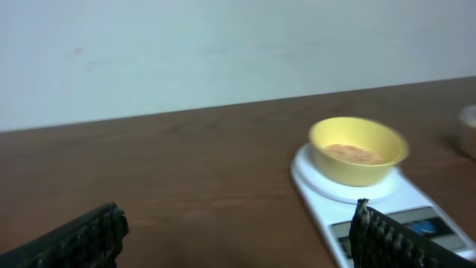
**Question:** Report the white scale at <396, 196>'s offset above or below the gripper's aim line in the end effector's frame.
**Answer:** Down 14.0cm

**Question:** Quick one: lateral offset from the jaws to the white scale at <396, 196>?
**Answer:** Right 20.5cm

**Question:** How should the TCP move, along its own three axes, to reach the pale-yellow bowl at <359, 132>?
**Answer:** Right 18.2cm / down 8.7cm / forward 26.0cm

